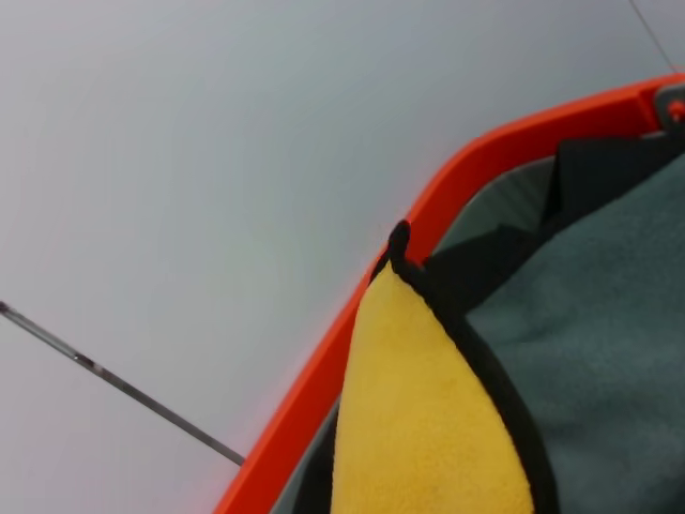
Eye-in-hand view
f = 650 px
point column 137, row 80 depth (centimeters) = 31
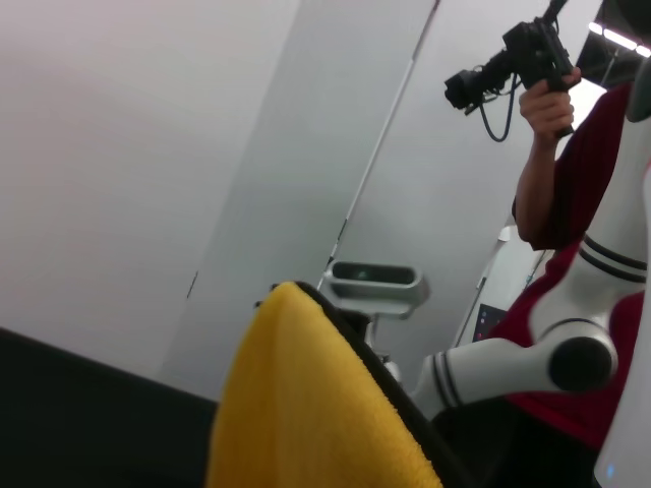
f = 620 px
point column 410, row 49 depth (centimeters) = 122
